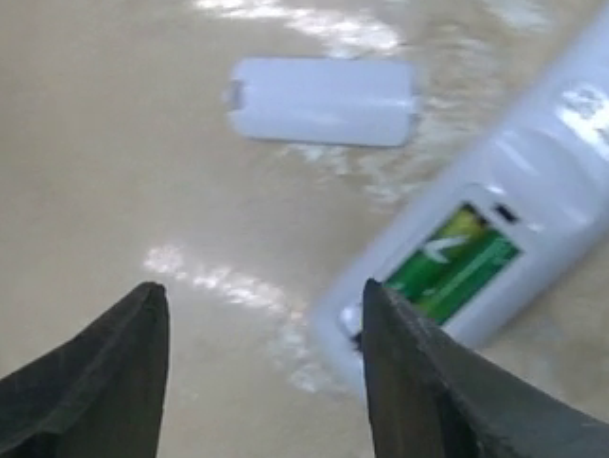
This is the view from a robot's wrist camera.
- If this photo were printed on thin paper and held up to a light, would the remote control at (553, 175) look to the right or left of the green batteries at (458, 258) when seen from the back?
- Left
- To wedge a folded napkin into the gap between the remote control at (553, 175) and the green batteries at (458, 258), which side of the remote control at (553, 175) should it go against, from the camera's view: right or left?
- Left
